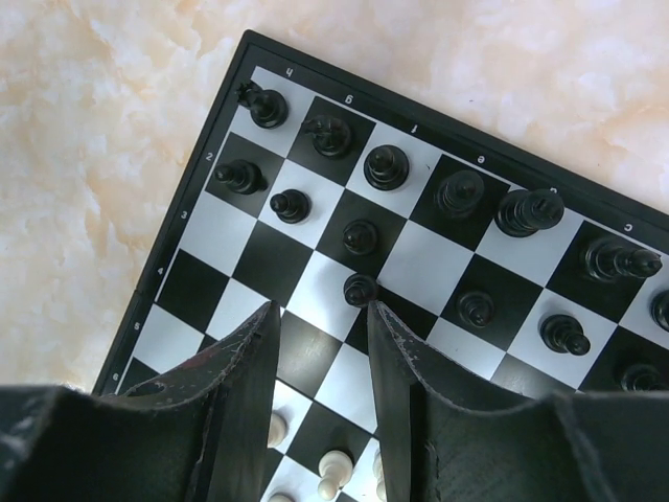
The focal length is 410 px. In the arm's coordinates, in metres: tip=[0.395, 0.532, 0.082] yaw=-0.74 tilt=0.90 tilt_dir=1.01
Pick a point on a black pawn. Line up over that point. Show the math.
Black pawn: at (560, 332)
Going straight down, the gripper lands at: (343, 298)
Error right in the picture ≈ 0.089 m
Error up in the picture ≈ -0.010 m
Picture right, in the arm's axes = (cos(yaw), sin(yaw)) = (cos(-0.74), sin(-0.74)) = (0.738, -0.674)
Picture up, in the arm's axes = (-sin(yaw), cos(yaw)) = (0.674, 0.738)
Move = error right * picture right + error up * picture up = 0.089 * (0.738, -0.674) + (-0.010) * (0.674, 0.738) = (0.059, -0.067) m
Goal = tip + move = (0.395, 0.532) + (0.059, -0.067) = (0.454, 0.465) m
Distance to move = sqrt(0.059^2 + (-0.067)^2) = 0.089 m
Already lined up (within 0.02 m)? 0.089 >= 0.02, so no
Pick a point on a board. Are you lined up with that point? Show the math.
Board: at (224, 256)
Going straight down, the gripper lands at: (343, 298)
Error right in the picture ≈ -0.059 m
Error up in the picture ≈ 0.019 m
Picture right, in the arm's axes = (cos(yaw), sin(yaw)) = (cos(-0.74), sin(-0.74)) = (0.738, -0.674)
Picture up, in the arm's axes = (-sin(yaw), cos(yaw)) = (0.674, 0.738)
Move = error right * picture right + error up * picture up = -0.059 * (0.738, -0.674) + 0.019 * (0.674, 0.738) = (-0.031, 0.054) m
Goal = tip + move = (0.395, 0.532) + (-0.031, 0.054) = (0.364, 0.586) m
Distance to move = sqrt((-0.031)^2 + 0.054^2) = 0.062 m
Lined up (within 0.02 m)? 0.062 >= 0.02, so no
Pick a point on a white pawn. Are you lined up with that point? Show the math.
White pawn: at (336, 465)
Going straight down, the gripper lands at: (343, 298)
Error right in the picture ≈ -0.003 m
Error up in the picture ≈ -0.077 m
Picture right, in the arm's axes = (cos(yaw), sin(yaw)) = (cos(-0.74), sin(-0.74)) = (0.738, -0.674)
Picture up, in the arm's axes = (-sin(yaw), cos(yaw)) = (0.674, 0.738)
Move = error right * picture right + error up * picture up = -0.003 * (0.738, -0.674) + (-0.077) * (0.674, 0.738) = (-0.054, -0.055) m
Goal = tip + move = (0.395, 0.532) + (-0.054, -0.055) = (0.341, 0.477) m
Distance to move = sqrt((-0.054)^2 + (-0.055)^2) = 0.077 m
Lined up (within 0.02 m)? 0.077 >= 0.02, so no
